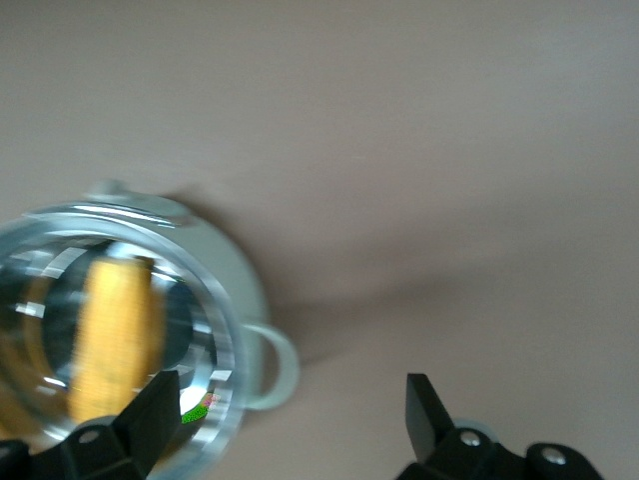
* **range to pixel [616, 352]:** 17.6 inches
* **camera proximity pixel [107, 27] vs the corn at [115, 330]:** the corn at [115, 330]
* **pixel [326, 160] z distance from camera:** 16.2 inches
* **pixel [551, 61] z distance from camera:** 16.1 inches
